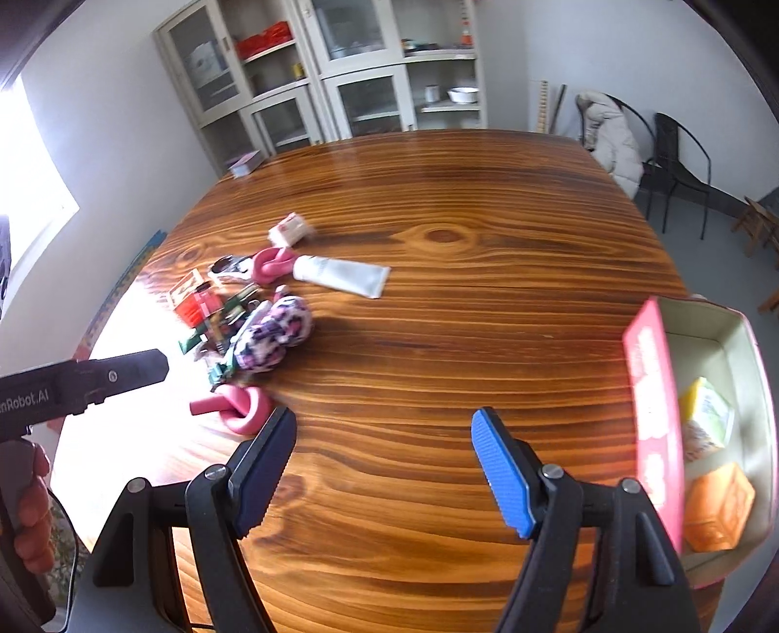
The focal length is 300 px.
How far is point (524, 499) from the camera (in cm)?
6.5
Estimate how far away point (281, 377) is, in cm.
27.3
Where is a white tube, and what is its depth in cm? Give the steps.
Position in the image: (358, 278)
Opposite edges: (293, 268), (384, 283)
Span in pixels = sqrt((384 - 293)^2 + (283 - 268)^2) = 92 px
Physical span: about 10.3 cm
Depth = focal length * physical span / span in pixels = 300 * 10.3 / 92 = 33.6 cm
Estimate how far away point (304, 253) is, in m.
0.379
